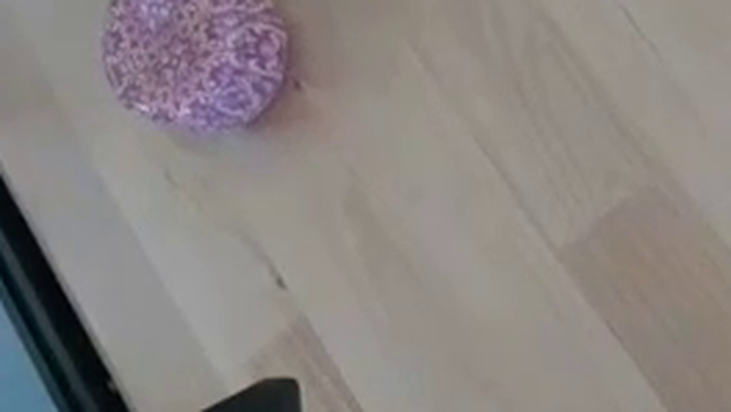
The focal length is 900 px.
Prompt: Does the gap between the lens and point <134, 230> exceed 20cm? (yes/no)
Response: Yes.

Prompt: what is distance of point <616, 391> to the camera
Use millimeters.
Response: 286mm.

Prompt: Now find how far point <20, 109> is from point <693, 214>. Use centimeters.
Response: 30.0cm.

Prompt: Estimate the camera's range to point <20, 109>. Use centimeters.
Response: 43.0cm.

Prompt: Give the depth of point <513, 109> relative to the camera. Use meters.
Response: 0.312m.

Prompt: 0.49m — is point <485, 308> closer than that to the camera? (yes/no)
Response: Yes.

